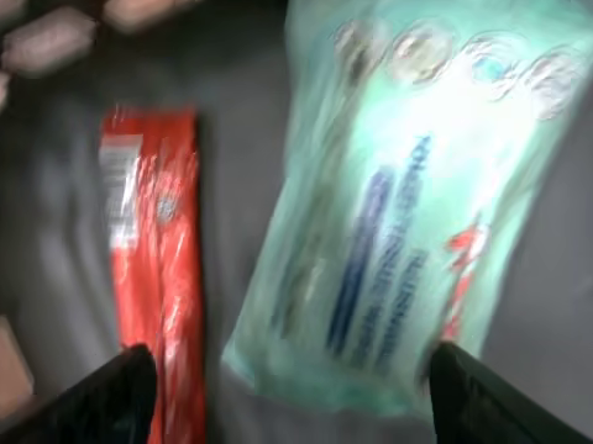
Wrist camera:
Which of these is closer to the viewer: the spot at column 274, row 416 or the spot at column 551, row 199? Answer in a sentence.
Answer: The spot at column 551, row 199 is closer.
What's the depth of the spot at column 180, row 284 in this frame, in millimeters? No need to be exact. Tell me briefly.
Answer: Roughly 136 millimeters.
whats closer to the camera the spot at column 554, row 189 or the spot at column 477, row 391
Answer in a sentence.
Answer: The spot at column 477, row 391 is the nearer one.
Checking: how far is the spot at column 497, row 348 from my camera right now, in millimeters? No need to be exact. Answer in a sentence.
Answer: I'd estimate 136 millimeters.
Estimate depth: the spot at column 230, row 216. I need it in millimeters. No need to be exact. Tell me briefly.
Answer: Looks like 138 millimeters.
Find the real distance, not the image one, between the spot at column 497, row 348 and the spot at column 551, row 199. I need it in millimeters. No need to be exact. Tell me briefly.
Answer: Roughly 53 millimeters.
